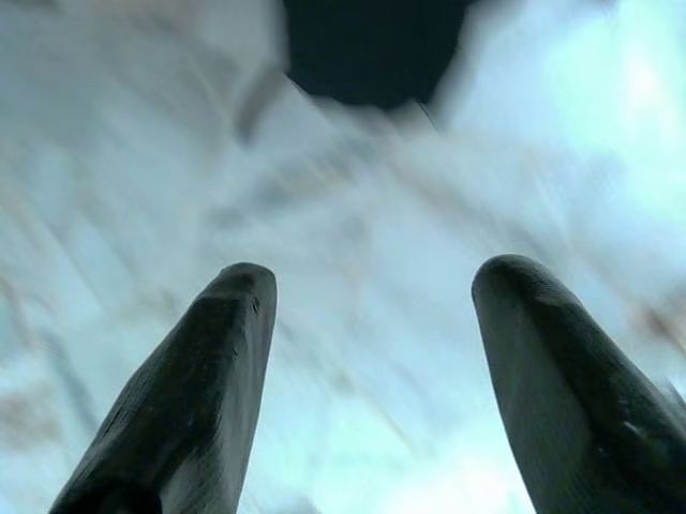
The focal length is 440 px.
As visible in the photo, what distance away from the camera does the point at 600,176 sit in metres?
0.624

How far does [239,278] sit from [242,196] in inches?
29.12

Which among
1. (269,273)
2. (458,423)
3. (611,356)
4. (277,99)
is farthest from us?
(277,99)

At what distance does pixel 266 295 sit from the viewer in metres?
0.093

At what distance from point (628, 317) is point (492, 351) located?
62.0cm

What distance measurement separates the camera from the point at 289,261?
768 mm

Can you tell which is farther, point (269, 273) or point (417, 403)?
point (417, 403)

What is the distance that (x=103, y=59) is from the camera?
0.885 metres

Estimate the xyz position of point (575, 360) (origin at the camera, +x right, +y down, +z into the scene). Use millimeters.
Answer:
(34, 16, 64)

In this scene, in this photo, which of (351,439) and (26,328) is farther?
(26,328)

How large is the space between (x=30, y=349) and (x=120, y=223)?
0.332 m

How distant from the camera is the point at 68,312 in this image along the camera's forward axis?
863 millimetres

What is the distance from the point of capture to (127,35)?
873 mm

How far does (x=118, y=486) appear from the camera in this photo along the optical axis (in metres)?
0.058

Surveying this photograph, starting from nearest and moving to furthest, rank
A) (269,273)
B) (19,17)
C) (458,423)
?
(269,273)
(458,423)
(19,17)

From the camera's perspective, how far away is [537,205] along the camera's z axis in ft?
2.104

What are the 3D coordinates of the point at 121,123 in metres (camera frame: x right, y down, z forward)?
(-0.452, -0.263, 0.863)

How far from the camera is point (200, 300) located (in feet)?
0.249

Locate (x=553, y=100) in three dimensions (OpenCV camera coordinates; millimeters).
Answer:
(327, -245, 681)

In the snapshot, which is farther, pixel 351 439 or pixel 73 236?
pixel 73 236

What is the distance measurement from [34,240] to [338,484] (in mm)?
785

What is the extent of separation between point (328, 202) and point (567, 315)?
704 millimetres

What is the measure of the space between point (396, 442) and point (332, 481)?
13.5 centimetres
